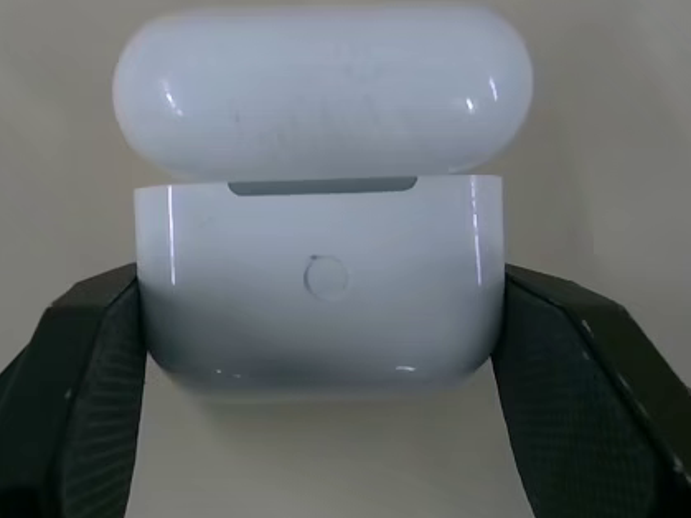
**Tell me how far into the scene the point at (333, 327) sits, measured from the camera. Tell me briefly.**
The camera depth at the point at (333, 327) is 8.5 centimeters.

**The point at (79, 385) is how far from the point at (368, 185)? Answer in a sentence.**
The straight-line distance between the point at (368, 185) and the point at (79, 385) is 4.3 centimeters.

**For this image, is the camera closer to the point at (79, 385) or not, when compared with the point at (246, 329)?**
yes

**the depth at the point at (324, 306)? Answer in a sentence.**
The estimated depth of the point at (324, 306) from the camera is 8.5 centimeters.

